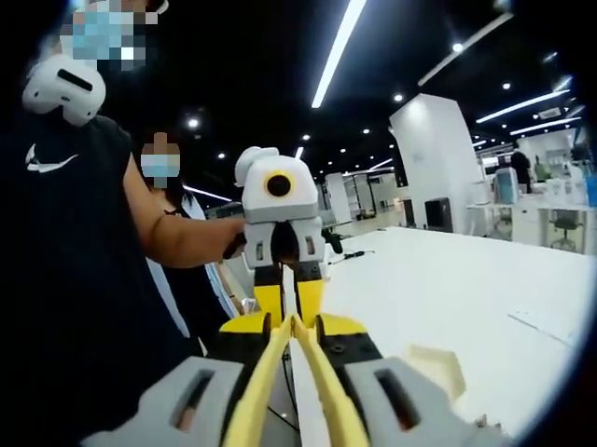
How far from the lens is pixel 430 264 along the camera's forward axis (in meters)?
0.751

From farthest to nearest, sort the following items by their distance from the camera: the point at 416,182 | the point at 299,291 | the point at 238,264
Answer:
the point at 416,182
the point at 238,264
the point at 299,291

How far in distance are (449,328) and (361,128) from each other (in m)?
4.161

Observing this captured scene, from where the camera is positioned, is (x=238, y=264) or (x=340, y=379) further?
(x=238, y=264)

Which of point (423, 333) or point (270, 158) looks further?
point (423, 333)

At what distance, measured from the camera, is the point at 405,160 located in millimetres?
2936

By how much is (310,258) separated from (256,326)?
3.64 inches

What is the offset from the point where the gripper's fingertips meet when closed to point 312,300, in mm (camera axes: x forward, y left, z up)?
(12, -2, 2)

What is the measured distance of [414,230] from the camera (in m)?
1.474

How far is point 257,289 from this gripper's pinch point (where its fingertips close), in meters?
0.046

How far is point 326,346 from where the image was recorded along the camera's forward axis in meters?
0.073

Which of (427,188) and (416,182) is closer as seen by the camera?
(427,188)

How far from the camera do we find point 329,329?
0.086 metres

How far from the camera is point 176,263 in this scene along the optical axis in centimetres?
30.4

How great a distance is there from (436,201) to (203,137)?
12.768ft

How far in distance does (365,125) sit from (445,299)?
12.858ft

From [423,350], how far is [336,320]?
38.8 cm

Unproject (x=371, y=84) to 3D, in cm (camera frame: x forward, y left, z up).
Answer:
(211.9, -112.2, 210.2)

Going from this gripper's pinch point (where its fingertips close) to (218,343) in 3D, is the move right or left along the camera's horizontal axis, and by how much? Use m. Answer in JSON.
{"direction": "left", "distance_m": 0.045}

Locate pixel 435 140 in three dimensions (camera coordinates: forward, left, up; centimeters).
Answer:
(212.0, -206.6, 130.3)

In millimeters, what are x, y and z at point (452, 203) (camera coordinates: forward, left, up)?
(2107, -2250, 358)

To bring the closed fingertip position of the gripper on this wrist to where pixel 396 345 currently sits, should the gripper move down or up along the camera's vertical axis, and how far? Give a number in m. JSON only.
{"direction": "down", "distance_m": 0.237}

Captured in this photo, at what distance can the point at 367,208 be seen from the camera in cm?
521.4

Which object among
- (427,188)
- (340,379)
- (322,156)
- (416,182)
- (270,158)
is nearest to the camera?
(340,379)

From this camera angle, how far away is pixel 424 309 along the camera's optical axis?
18.45 inches

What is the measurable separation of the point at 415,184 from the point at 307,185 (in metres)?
3.439

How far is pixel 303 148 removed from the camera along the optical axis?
14.190 feet
